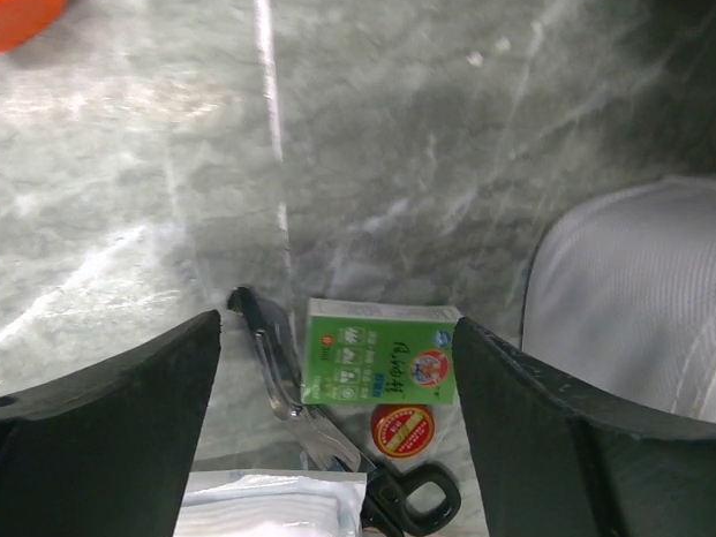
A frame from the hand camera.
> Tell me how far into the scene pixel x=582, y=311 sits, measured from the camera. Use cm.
15.1 cm
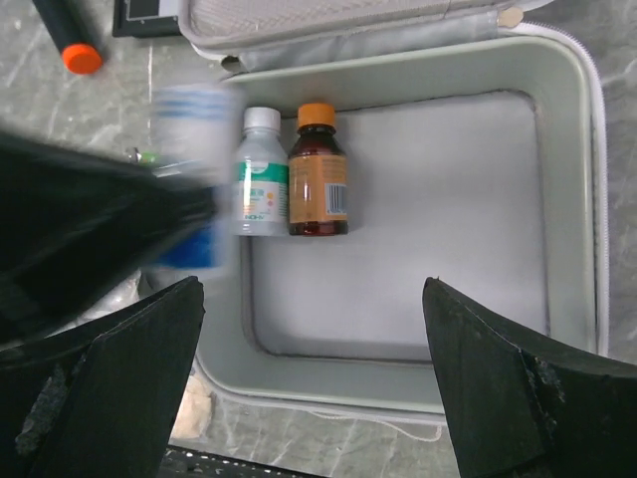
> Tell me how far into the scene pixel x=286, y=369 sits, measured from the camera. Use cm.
30.5 cm
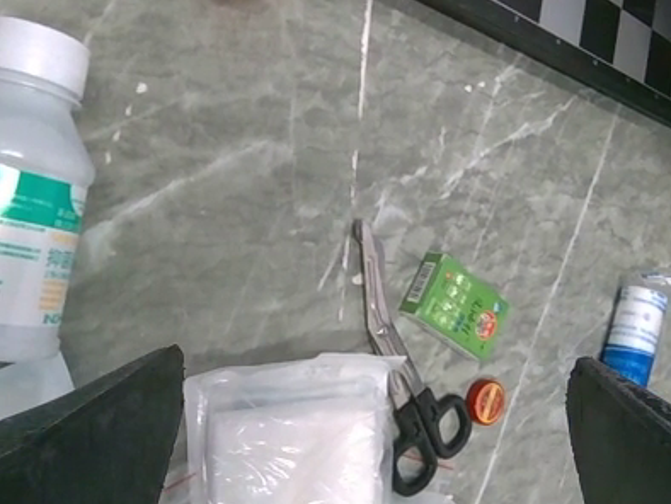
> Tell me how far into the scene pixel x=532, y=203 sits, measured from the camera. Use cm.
39.1 cm
